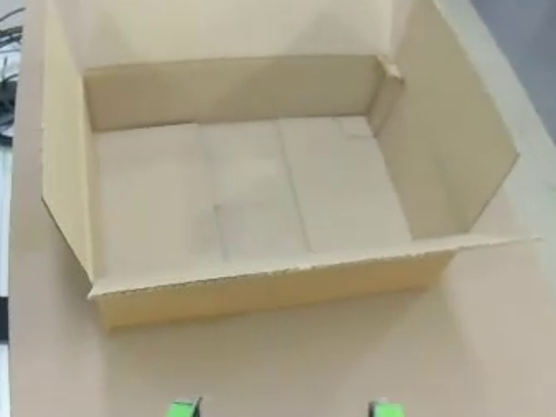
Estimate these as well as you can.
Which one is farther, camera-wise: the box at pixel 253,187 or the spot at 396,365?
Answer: the box at pixel 253,187
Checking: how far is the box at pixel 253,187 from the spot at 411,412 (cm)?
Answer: 29.7 cm
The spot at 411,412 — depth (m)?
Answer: 0.548 m
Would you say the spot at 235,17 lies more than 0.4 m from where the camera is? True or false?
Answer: true
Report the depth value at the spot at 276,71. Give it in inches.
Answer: 26.1 in
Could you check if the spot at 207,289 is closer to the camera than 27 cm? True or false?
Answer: false
